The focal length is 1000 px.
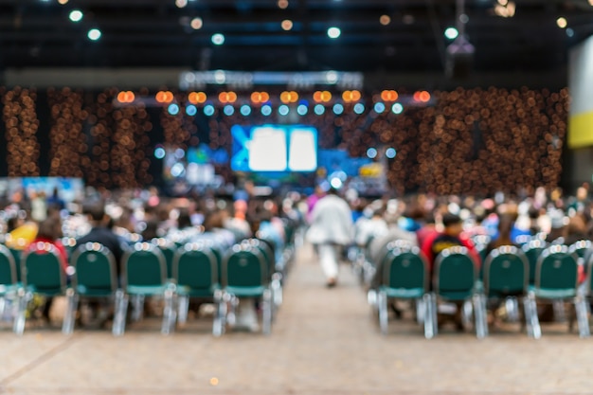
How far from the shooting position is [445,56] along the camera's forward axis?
29766mm

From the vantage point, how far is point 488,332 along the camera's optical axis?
30.8 ft

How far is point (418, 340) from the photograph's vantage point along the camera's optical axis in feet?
29.5

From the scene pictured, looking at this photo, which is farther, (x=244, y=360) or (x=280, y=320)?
(x=280, y=320)

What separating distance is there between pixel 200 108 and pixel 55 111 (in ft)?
17.6

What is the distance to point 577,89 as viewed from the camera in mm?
24391

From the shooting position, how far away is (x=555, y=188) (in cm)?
3203

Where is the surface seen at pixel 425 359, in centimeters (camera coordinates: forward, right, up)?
(797, 103, -129)

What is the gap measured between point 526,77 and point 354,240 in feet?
63.6

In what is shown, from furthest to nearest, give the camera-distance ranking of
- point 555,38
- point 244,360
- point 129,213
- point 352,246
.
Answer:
point 555,38 → point 352,246 → point 129,213 → point 244,360

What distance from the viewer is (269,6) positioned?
953 inches

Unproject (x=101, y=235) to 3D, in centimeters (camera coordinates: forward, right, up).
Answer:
(949, -185, -36)

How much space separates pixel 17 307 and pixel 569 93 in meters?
18.6

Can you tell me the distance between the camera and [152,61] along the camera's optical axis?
3544 cm

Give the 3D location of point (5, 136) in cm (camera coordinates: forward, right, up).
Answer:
(3388, -989, 206)

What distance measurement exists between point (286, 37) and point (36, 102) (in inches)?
402

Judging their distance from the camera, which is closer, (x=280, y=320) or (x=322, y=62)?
(x=280, y=320)

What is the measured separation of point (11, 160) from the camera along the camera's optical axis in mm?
33812

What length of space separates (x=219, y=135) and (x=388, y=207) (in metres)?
14.7

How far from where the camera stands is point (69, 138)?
33750mm

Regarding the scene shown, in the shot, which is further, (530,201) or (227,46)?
(227,46)

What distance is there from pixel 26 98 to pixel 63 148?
2271 millimetres

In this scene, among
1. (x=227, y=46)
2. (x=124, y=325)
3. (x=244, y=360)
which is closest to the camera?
(x=244, y=360)
